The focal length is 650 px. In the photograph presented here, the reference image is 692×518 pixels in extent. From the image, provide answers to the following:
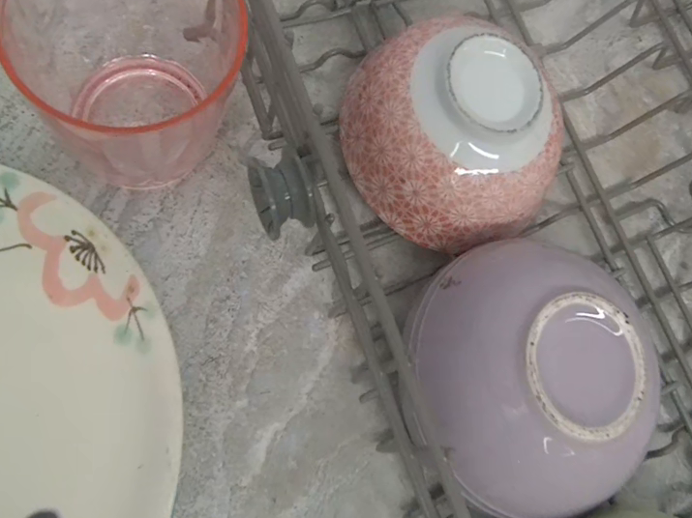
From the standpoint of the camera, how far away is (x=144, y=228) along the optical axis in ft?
0.989

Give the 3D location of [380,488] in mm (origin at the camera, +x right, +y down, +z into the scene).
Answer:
(17, 92, 299)

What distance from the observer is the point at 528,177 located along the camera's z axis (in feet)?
0.924

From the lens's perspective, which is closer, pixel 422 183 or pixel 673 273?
pixel 422 183

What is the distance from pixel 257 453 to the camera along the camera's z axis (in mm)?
291

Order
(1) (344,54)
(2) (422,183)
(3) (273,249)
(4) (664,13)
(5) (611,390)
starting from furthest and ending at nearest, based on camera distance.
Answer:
(4) (664,13) → (1) (344,54) → (3) (273,249) → (2) (422,183) → (5) (611,390)

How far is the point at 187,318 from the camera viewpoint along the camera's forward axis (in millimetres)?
297

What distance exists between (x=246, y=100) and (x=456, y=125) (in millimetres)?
110

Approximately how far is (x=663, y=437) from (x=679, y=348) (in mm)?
43

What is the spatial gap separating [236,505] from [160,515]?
2.11 inches

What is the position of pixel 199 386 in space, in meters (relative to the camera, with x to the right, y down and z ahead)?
(-0.061, 0.049, 0.292)

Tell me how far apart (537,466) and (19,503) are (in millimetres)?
181

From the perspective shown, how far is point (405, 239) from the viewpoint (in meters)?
0.323

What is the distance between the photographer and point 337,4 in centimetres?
34.6

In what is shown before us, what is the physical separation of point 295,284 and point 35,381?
11.1cm

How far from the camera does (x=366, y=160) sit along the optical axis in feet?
0.981

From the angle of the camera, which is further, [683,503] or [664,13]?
[664,13]

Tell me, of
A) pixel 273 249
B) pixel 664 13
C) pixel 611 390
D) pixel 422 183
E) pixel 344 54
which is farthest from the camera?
pixel 664 13

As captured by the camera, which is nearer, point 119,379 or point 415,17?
point 119,379

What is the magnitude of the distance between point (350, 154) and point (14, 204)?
0.142 metres

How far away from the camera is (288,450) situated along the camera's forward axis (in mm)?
294

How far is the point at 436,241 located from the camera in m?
0.305

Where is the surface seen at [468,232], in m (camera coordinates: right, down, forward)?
(0.057, -0.013, 0.297)
